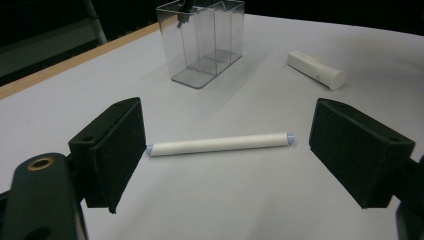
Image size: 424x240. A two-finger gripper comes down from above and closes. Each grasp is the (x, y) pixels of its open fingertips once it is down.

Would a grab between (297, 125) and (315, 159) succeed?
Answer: No

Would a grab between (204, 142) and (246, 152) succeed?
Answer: No

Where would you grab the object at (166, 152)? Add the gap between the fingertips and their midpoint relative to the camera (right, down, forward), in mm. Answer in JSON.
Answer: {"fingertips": [[218, 136], [221, 159]], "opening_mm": 32, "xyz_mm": [8, 28, 220]}

